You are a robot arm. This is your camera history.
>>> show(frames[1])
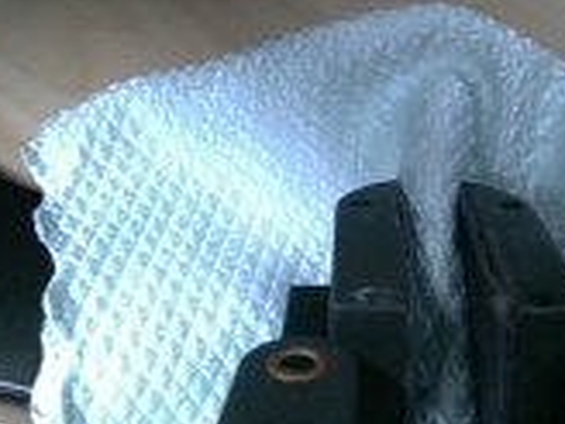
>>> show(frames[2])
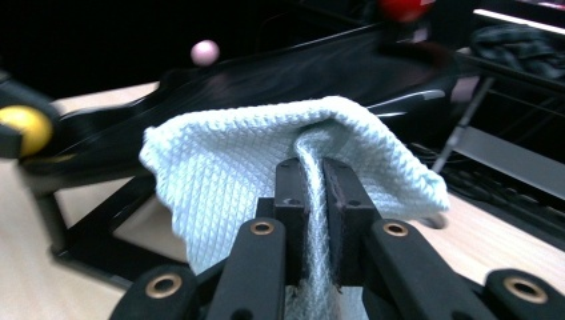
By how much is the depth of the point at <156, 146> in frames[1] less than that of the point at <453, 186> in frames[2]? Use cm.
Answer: 168.1 cm
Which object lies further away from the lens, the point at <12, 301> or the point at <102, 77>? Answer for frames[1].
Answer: the point at <102, 77>
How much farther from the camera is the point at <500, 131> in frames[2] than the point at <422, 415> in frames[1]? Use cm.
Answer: 137.5 cm
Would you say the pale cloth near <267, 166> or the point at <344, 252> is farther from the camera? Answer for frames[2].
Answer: the pale cloth near <267, 166>
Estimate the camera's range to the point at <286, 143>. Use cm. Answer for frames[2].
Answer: 11.1 cm
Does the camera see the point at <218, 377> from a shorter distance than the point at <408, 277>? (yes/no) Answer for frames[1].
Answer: no
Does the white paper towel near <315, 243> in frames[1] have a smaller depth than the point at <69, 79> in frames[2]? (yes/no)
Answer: yes
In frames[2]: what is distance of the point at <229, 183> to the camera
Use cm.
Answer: 11.3 cm
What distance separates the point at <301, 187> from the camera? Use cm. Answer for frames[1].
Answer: 10.9 cm
